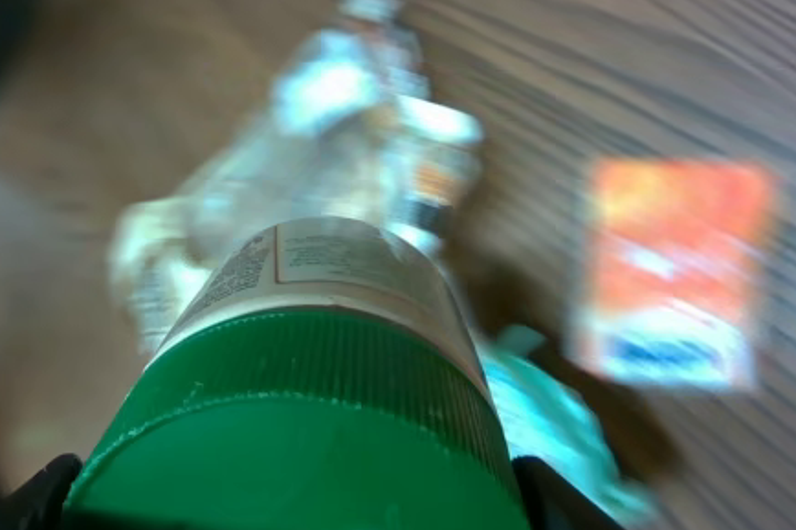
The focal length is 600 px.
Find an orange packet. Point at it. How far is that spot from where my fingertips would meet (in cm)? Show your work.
Where the fingertips would meet: at (314, 491), depth ≈ 9.5 cm
Orange packet: at (664, 332), depth ≈ 19.2 cm
Forward = object depth − fingertip depth = 19.2 − 9.5 = 9.7 cm
Right of the fingertips ≈ 11.4 cm
Down from the fingertips ≈ -1.5 cm
Distance = √(forward² + right² + down²) = √(9.7² + 11.4² + (-1.5)²) = 15.0 cm
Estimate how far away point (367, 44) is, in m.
0.266
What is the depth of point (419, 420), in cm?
6.8
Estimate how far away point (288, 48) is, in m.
0.320
